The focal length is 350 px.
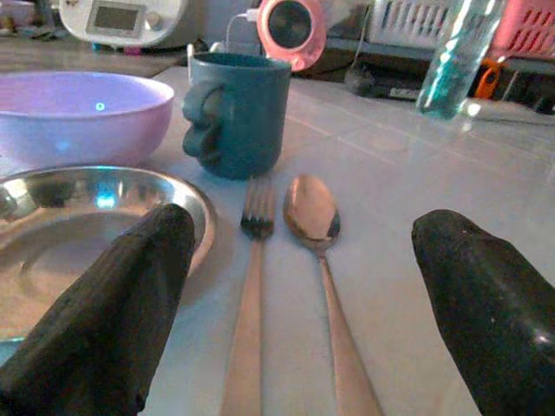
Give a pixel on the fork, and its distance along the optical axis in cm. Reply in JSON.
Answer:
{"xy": [252, 286], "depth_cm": 18.3}

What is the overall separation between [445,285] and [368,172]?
266 millimetres

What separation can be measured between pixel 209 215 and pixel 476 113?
0.534 meters

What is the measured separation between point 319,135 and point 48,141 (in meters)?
0.281

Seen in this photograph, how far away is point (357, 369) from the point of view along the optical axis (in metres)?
0.149

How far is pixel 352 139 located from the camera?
1.365 ft

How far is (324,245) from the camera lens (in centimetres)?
22.3

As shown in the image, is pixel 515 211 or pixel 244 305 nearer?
pixel 244 305

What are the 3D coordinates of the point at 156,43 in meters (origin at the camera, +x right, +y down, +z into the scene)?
(-0.241, -0.319, 0.704)

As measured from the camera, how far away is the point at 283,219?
0.243 m

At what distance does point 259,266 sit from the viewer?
0.201 m

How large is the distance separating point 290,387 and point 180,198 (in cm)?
11.9

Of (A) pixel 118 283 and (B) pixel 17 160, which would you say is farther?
(B) pixel 17 160

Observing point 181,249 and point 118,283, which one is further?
point 181,249

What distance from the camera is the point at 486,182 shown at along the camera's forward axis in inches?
13.81

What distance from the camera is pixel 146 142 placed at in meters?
0.239

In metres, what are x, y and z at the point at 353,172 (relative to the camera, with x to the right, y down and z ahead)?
(0.072, -0.030, 0.334)

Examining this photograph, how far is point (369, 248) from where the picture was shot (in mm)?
232
